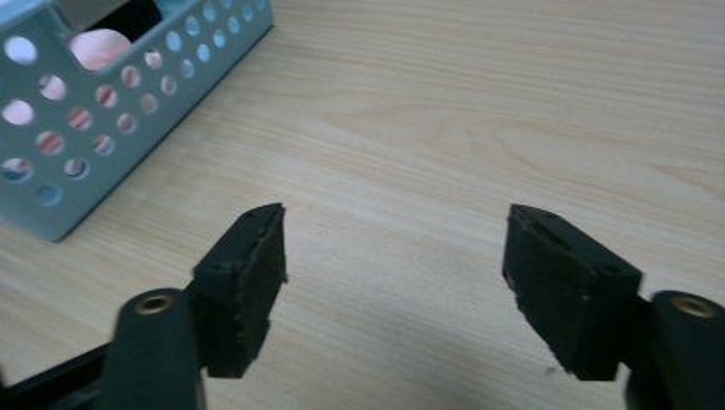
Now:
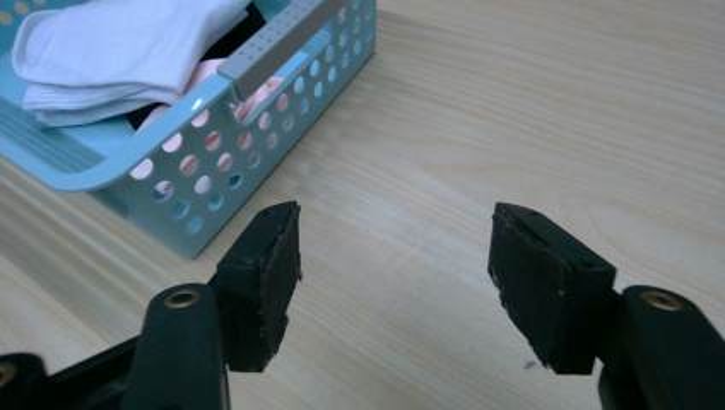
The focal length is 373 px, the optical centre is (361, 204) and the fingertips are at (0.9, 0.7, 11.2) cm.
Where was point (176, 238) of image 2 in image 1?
[22, 210]
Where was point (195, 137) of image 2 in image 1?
[21, 77]
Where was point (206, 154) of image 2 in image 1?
[45, 103]
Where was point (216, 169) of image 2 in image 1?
[67, 126]
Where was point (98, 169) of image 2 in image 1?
out of view
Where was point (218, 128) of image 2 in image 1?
[56, 72]
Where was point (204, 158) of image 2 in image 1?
[43, 107]
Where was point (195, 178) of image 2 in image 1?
[33, 132]
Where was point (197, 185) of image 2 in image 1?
[38, 141]
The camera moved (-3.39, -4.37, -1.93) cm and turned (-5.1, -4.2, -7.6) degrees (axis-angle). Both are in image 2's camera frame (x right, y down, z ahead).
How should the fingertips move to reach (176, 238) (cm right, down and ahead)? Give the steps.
Match in image 1: (22, 210)
Lens distortion: small
Without the rotation = (22, 210) rotated by (5.1, 4.2, 7.6) degrees = (71, 137)
Disparity in x = 71 - 176 = -105 px
Pixels from centre = 71 - 361 = -290 px
Depth = (focal length * move right - pixels from centre * move ahead) / disparity = (373 * (-3.39) - (-290) * (-1.93)) / (-105) = (-1264.47 - 559.7) / (-105) = -1824.17 / (-105) = 17.4 cm
Right of the camera = (x - centre x) * depth / focal length = (176 - 361) * 17.4 / 373 = -8.6 cm
Down from the camera = (y - centre y) * depth / focal length = (238 - 204) * 17.4 / 373 = 1.6 cm
From the fingertips = (right, down, depth) - fingertips = (-8.6, 1.6, 17.4) - (0.9, 0.7, 11.2) = (-9.5, 0.9, 6.2) cm
Would closing now pinch that exact spot? no
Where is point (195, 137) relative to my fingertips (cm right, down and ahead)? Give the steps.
Match in image 1: (21, 77)
Lens distortion: small
Without the rotation = (21, 77) rotated by (5.1, 4.2, 7.6) degrees = (77, 6)
Disparity in y = 6 - 137 = -131 px
Pixels from centre = 6 - 204 = -198 px
Depth = (focal length * move down - pixels from centre * move ahead) / disparity = (373 * (-4.37) - (-198) * (-1.93)) / (-131) = (-1630.01 - 382.14) / (-131) = -2012.15 / (-131) = 15.4 cm
Right of the camera = (x - centre x) * depth / focal length = (195 - 361) * 15.4 / 373 = -6.9 cm
Down from the camera = (y - centre y) * depth / focal length = (137 - 204) * 15.4 / 373 = -2.8 cm
From the fingertips = (right, down, depth) - fingertips = (-6.9, -2.8, 15.4) - (0.9, 0.7, 11.2) = (-7.8, -3.5, 4.2) cm
Would closing now pinch that exact spot? no
